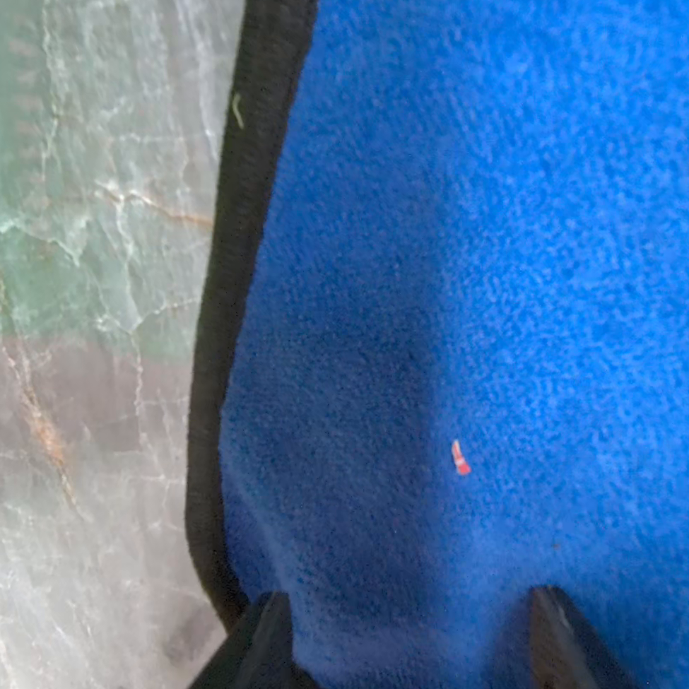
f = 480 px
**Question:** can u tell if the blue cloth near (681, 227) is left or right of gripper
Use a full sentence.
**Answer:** To line up with the blue cloth near (681, 227), the gripper must shift right.

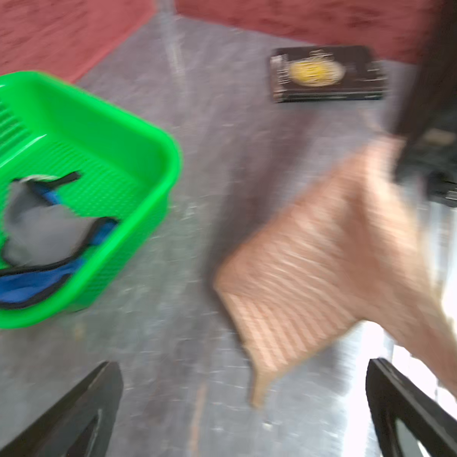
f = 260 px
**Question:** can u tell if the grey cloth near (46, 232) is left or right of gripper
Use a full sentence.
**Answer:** To line up with the grey cloth near (46, 232), the gripper must shift left.

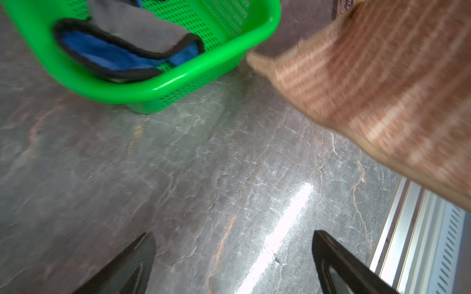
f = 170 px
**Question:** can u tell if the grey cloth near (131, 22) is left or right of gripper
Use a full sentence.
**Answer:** To line up with the grey cloth near (131, 22), the gripper must shift left.

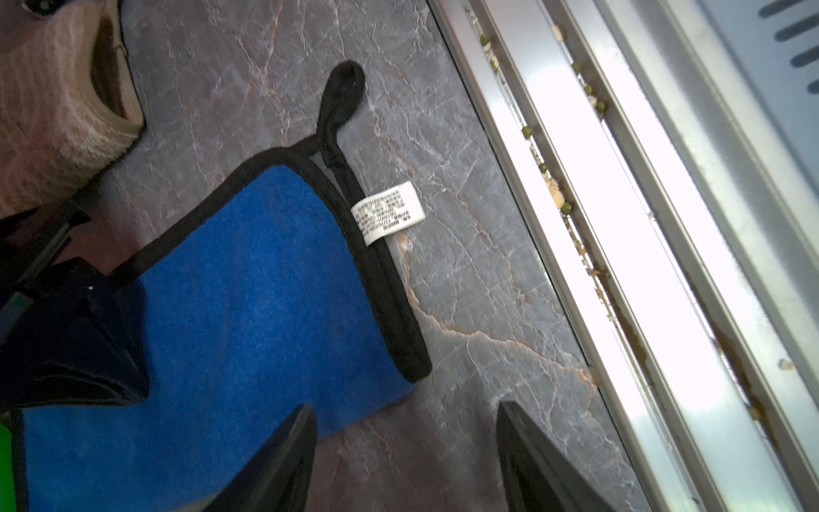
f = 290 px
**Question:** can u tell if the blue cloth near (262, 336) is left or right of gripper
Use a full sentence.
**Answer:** To line up with the blue cloth near (262, 336), the gripper must shift left.

